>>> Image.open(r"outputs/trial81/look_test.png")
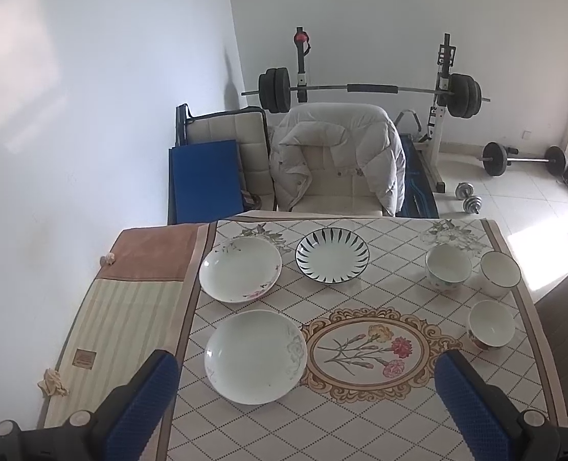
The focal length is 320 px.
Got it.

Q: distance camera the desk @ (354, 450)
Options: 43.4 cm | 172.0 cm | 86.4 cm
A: 43.4 cm
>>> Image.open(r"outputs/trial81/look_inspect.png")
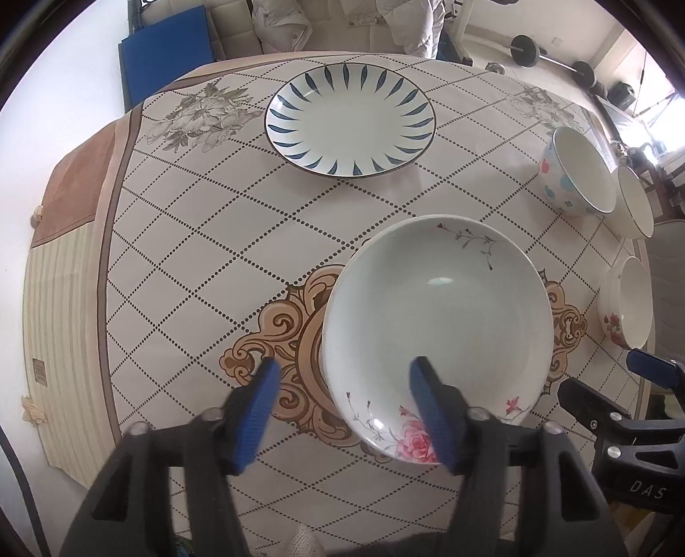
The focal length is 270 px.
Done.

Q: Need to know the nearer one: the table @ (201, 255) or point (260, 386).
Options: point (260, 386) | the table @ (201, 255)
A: point (260, 386)
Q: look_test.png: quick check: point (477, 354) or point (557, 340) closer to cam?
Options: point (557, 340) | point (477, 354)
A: point (477, 354)
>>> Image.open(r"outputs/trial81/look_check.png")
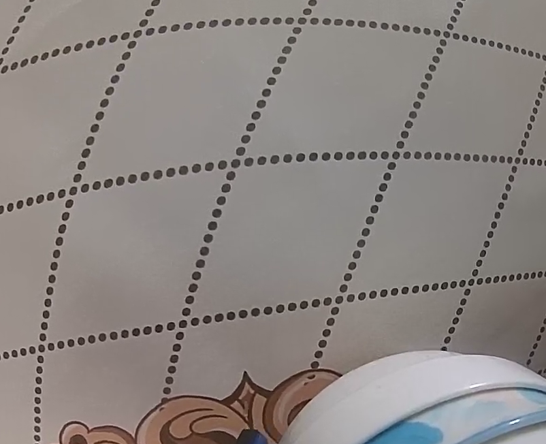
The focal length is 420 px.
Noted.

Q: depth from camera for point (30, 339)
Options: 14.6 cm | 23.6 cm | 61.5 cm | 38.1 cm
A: 14.6 cm
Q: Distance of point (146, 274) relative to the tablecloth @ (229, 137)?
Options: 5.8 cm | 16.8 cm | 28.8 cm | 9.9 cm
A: 5.8 cm
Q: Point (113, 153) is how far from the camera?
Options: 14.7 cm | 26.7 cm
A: 14.7 cm
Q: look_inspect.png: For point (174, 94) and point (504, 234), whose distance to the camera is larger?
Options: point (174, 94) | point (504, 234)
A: point (174, 94)
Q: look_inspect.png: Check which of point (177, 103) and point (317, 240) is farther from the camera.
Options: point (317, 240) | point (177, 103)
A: point (177, 103)
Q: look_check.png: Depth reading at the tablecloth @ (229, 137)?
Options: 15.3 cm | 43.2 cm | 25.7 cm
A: 15.3 cm
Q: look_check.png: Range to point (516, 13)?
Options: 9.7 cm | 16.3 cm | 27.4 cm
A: 16.3 cm
